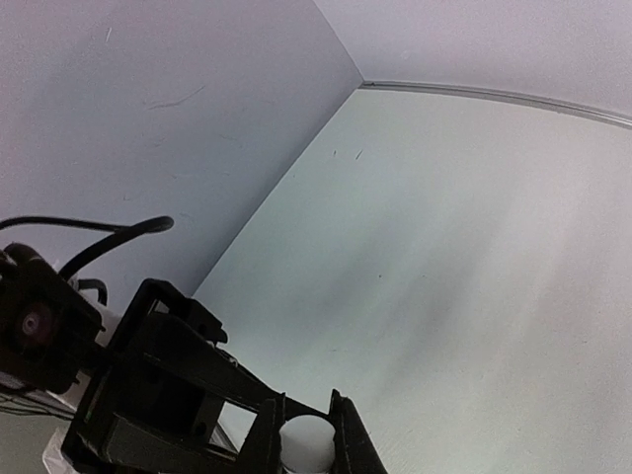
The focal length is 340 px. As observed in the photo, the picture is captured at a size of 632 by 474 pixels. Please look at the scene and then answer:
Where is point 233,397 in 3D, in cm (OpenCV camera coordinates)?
(-2.7, 5.8, 11.2)

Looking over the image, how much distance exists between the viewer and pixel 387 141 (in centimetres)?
59.5

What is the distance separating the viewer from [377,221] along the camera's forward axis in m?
0.511

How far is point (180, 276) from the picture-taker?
26.56 inches

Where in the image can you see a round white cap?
[309,438]

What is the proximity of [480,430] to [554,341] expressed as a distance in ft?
0.402

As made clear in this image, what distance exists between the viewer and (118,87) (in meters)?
0.480

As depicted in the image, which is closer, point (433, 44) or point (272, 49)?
point (433, 44)

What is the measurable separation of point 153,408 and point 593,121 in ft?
1.986

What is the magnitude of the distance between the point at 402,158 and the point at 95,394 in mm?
542

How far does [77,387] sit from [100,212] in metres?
0.510

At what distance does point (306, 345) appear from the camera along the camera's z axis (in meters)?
0.464

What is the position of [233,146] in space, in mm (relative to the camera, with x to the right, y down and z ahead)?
(-151, -183, 654)

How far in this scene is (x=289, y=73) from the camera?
26.40 inches

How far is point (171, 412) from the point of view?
12.4 cm

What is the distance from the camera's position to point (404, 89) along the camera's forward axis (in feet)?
2.159

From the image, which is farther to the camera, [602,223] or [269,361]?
[269,361]
